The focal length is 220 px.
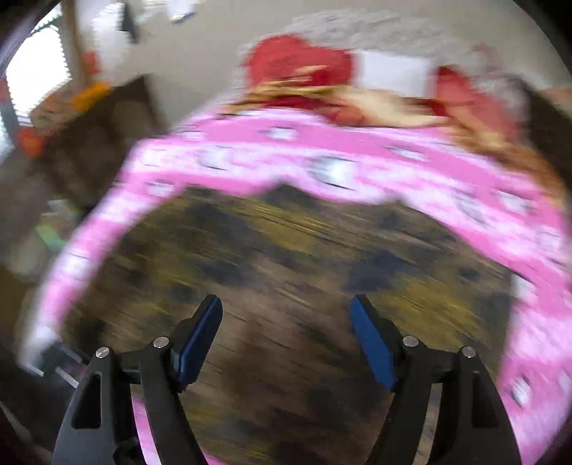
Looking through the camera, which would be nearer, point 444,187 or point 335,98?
point 444,187

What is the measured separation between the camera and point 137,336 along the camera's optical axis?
0.618ft

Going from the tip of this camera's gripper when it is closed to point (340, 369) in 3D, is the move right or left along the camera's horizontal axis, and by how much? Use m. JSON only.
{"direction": "right", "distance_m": 0.041}

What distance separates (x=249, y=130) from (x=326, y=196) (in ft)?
0.617

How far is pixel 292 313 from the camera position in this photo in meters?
0.188

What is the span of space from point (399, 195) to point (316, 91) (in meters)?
0.260

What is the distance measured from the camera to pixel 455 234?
183mm

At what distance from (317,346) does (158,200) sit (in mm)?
308

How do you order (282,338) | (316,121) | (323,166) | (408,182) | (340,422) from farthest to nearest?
(316,121) > (323,166) > (408,182) > (282,338) > (340,422)

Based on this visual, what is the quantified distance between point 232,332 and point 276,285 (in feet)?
0.199

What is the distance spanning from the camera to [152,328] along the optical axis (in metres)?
0.194

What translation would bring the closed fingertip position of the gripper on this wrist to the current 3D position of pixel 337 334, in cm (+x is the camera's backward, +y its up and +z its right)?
(-4.0, -4.3, 4.1)

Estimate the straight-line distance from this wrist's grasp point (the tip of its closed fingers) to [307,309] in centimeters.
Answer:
6.7

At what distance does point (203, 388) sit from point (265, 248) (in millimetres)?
155

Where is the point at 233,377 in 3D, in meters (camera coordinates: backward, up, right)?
(-0.160, -0.119, -0.047)

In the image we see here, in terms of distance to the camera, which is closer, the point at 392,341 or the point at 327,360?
the point at 392,341

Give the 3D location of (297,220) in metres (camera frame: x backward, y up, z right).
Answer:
(-0.239, 0.022, 0.012)

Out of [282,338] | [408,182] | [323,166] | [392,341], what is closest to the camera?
[392,341]

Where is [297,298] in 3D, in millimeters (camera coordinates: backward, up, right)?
(-196, -54, 10)

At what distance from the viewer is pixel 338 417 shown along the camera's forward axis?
125mm

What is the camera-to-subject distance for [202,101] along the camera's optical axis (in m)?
1.231

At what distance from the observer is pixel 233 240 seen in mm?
239

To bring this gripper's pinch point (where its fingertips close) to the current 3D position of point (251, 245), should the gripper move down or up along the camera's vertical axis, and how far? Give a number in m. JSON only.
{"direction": "up", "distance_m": 0.031}

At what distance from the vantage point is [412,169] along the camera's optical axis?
0.219m

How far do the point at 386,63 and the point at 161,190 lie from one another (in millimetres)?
769

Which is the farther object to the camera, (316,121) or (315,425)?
(316,121)

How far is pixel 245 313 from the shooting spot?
194 millimetres
